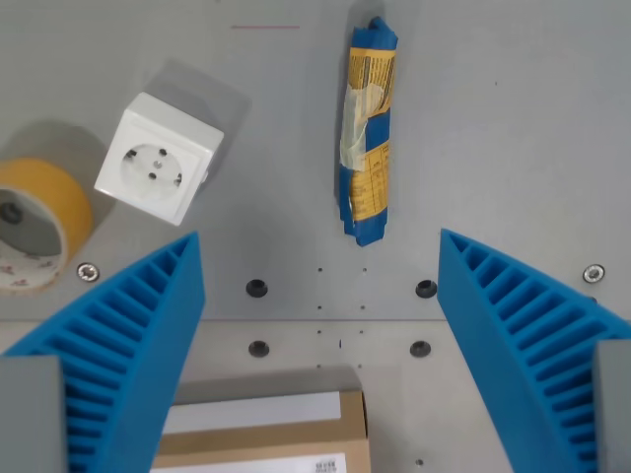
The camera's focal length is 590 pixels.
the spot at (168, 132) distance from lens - 39 centimeters
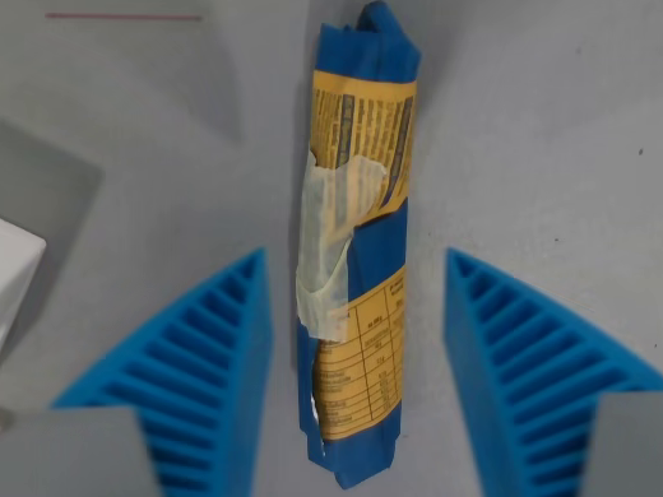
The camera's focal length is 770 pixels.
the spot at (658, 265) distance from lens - 26 centimeters
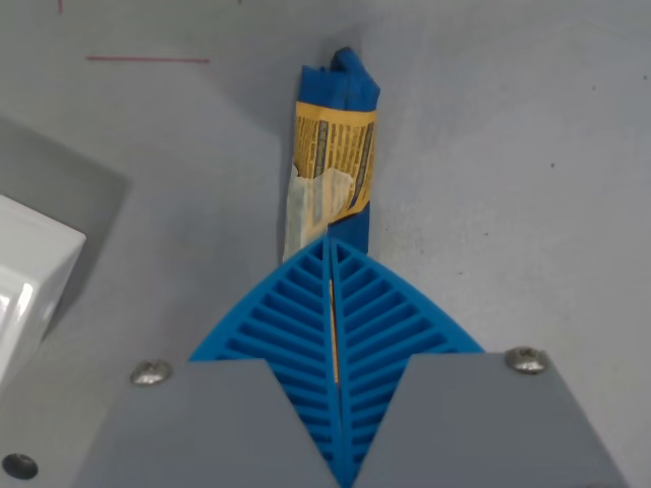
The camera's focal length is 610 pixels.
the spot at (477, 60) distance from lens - 23 centimeters
